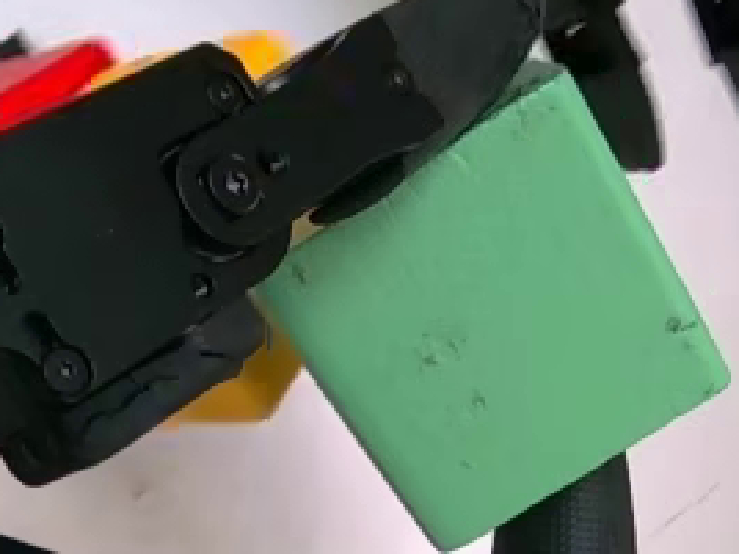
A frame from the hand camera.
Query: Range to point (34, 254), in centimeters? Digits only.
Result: 8.3
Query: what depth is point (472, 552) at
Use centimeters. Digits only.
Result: 43.0
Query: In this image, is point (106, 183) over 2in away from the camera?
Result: yes
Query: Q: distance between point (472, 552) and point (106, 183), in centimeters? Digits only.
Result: 36.8
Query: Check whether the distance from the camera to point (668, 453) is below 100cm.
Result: yes
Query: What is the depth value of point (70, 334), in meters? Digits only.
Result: 0.083
